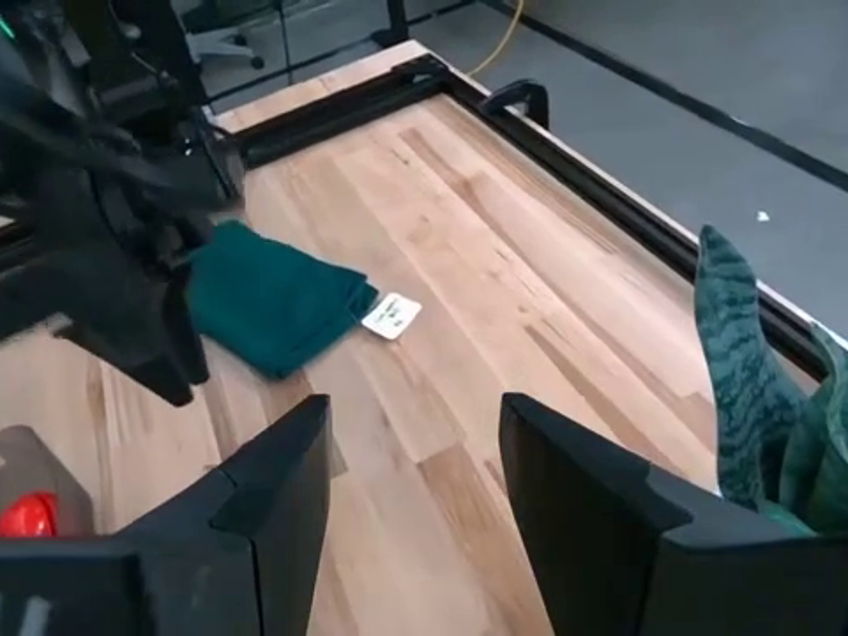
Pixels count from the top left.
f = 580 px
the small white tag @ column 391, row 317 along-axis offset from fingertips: 0.386 meters
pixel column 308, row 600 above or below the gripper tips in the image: below
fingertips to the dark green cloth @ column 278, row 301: 0.450 meters
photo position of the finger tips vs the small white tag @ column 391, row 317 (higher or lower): lower
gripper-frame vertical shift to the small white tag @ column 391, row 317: 0.125 meters down
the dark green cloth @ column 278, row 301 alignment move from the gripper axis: 0.099 meters left, 0.122 meters down
